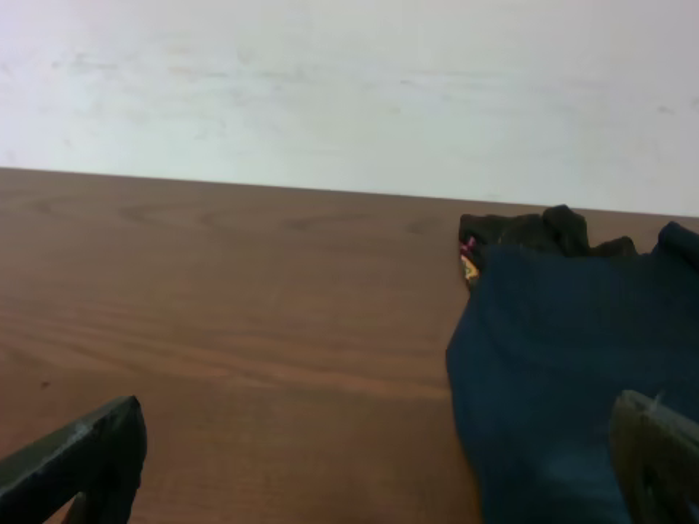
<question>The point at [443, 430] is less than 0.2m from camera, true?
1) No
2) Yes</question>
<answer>1) No</answer>
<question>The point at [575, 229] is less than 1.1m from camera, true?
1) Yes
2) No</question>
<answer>1) Yes</answer>
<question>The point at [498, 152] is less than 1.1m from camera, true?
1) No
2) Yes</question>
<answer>2) Yes</answer>
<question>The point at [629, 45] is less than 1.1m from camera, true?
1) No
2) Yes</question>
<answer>2) Yes</answer>
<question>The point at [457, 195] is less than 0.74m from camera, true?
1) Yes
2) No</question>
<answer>1) Yes</answer>
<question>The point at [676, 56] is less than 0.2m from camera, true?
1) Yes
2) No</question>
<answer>2) No</answer>
